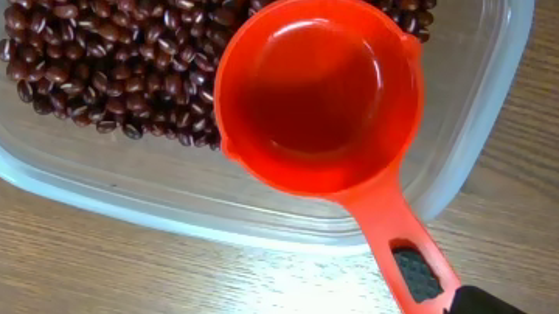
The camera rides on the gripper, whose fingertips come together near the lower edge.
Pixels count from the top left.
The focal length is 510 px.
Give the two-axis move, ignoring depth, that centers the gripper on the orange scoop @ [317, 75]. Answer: Right by 3.3 cm, up by 2.0 cm.
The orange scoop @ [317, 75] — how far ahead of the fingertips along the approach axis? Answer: Approximately 7.7 cm.
